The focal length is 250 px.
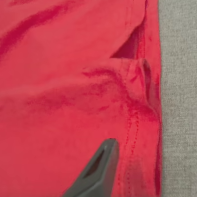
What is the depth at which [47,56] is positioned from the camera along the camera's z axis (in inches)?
8.53

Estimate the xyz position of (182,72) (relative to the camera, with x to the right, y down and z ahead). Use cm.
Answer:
(5.4, -1.7, 15.5)

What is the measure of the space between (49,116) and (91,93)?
3.3cm

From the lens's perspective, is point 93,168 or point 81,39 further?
point 81,39

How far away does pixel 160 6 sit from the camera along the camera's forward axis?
0.209 m

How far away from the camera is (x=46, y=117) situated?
17.2 centimetres

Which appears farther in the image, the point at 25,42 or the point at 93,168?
the point at 25,42

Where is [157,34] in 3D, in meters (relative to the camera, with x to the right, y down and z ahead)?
(0.044, -0.048, 0.184)

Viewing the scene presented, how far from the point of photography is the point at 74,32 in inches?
8.82

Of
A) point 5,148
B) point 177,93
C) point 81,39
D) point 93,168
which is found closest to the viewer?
point 93,168

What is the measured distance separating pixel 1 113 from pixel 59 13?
113mm

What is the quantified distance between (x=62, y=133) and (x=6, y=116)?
1.97 inches

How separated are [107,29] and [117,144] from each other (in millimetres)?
133

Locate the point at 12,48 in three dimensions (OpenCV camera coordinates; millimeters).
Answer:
(-73, -44, 247)

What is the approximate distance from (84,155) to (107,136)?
1.7 cm

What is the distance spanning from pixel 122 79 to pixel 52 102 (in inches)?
2.10

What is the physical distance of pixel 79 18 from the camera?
0.763 feet

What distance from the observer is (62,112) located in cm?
16.7

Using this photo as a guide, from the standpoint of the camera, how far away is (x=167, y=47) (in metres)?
0.174

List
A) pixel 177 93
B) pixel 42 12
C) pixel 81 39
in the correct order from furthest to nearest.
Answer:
pixel 42 12 → pixel 81 39 → pixel 177 93

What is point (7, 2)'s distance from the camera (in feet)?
0.964

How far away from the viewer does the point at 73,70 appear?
7.55 inches

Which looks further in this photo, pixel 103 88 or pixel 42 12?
pixel 42 12
